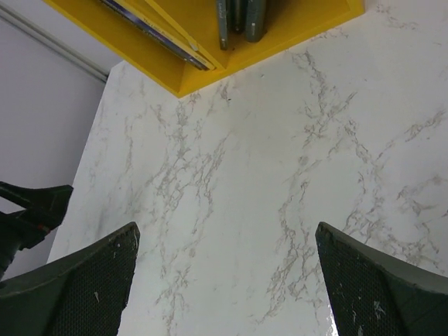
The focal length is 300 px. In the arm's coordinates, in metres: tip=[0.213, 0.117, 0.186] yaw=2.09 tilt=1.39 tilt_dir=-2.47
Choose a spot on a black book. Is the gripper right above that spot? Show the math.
Black book: pixel (251, 35)
Going straight down, the gripper lands at: (353, 277)
Error right in the image ≈ -0.072 m
Error up in the image ≈ 0.353 m
Image right, in the arm's axes = (cos(yaw), sin(yaw)) = (cos(2.09), sin(2.09)) = (-0.496, 0.868)
Image up, in the arm's axes = (-sin(yaw), cos(yaw)) = (-0.868, -0.496)
Move = error right * image right + error up * image up = -0.072 * (-0.496, 0.868) + 0.353 * (-0.868, -0.496) = (-0.271, -0.238) m
Target = tip + move = (0.213, 0.117) + (-0.271, -0.238) = (-0.058, -0.121) m
Distance to move = sqrt((-0.271)^2 + (-0.238)^2) = 0.361 m
Lined up (within 0.02 m)? 0.361 >= 0.02, so no
